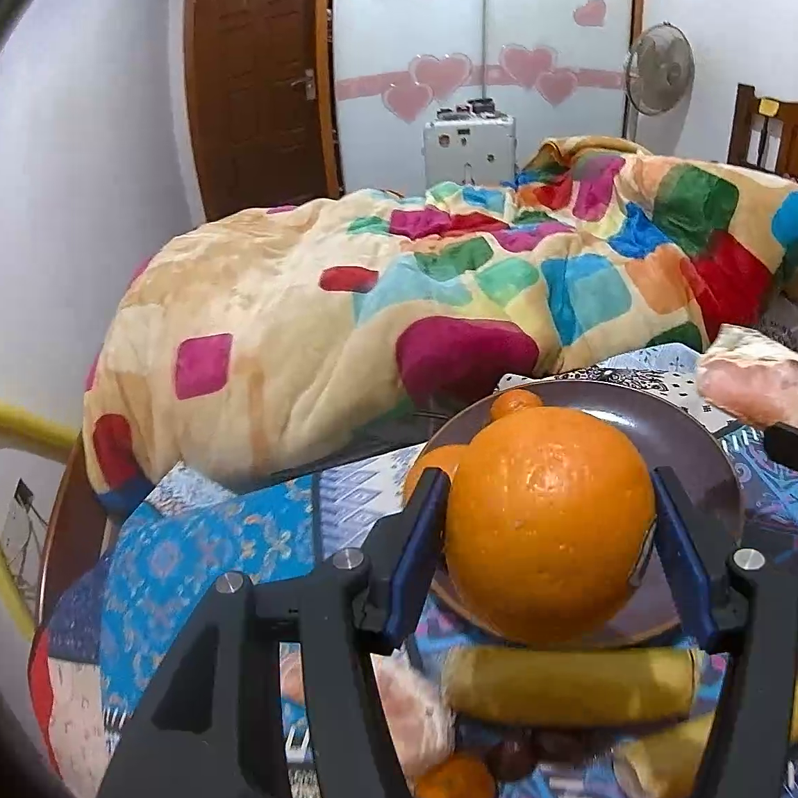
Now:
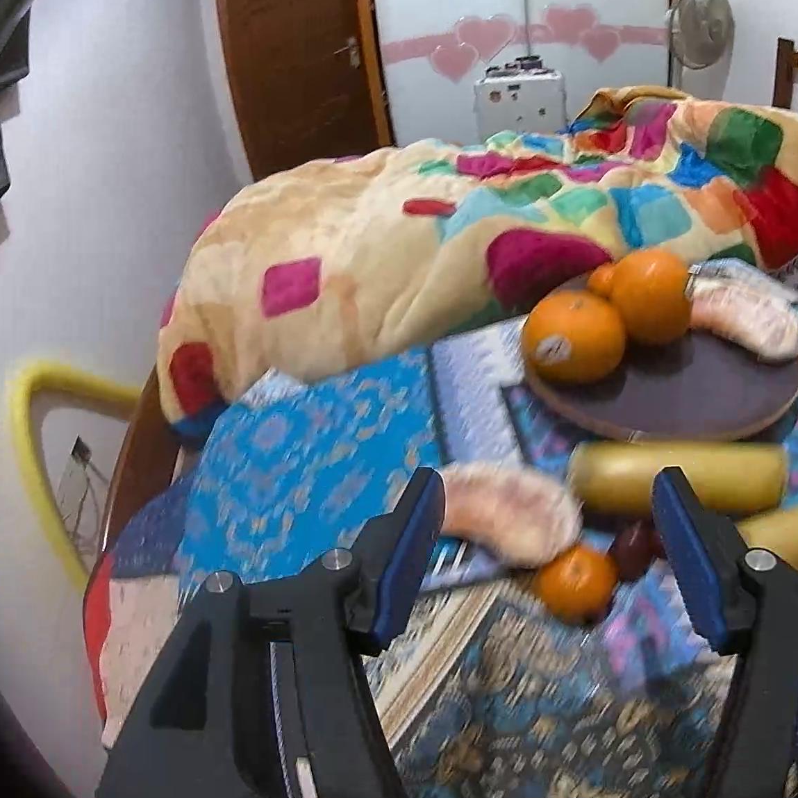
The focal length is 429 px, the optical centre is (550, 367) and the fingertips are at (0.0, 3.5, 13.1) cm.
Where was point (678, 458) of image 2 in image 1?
[567, 672]
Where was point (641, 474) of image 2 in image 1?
[523, 685]
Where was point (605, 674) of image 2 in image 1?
out of view
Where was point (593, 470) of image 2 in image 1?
[469, 682]
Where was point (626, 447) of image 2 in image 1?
[507, 654]
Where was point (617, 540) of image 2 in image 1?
[499, 745]
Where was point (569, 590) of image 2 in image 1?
out of view
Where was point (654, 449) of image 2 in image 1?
[539, 658]
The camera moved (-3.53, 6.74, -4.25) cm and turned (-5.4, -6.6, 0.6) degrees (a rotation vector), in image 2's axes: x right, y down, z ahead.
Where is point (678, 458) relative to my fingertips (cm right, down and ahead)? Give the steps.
Same point in image 1: (567, 672)
Lens distortion: too large to triangulate
Depth ≈ 19.2 cm
Right of the camera ≈ 6.0 cm
Down from the camera ≈ 4.3 cm
Offset = (right, down, depth) - fingertips = (6.0, 4.3, 19.2) - (0.0, 3.5, 13.1) = (6.0, 0.8, 6.1) cm
Is that point where the fingertips would close? no
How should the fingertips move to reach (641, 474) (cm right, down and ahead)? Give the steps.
Same point in image 1: (523, 685)
Lens distortion: too large to triangulate
Depth ≈ 18.9 cm
Right of the camera ≈ 4.2 cm
Down from the camera ≈ 4.9 cm
Offset = (right, down, depth) - fingertips = (4.2, 4.9, 18.9) - (0.0, 3.5, 13.1) = (4.2, 1.4, 5.8) cm
Is that point where the fingertips would close? no
